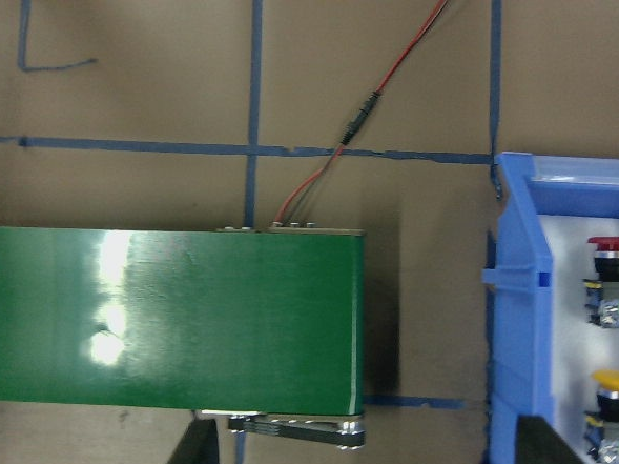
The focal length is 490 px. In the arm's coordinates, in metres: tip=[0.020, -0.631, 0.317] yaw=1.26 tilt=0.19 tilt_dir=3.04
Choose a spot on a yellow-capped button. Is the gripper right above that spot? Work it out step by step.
Yellow-capped button: pixel (618, 381)
Where the gripper would land: (356, 350)
Error right in the image ≈ 0.220 m
Error up in the image ≈ -0.029 m
Image right, in the arm's axes = (cos(yaw), sin(yaw)) = (cos(1.26), sin(1.26)) = (0.306, 0.952)
Image up, in the arm's axes = (-sin(yaw), cos(yaw)) = (-0.952, 0.306)
Move = error right · image right + error up · image up = 0.220 · (0.306, 0.952) + (-0.029) · (-0.952, 0.306) = (0.095, 0.201) m
New position = tip + move = (0.020, -0.631) + (0.095, 0.201) = (0.115, -0.430) m
Length of the move = √(0.095² + 0.201²) = 0.222 m
Lined up (within 0.02 m)? 0.222 ≥ 0.02, so no
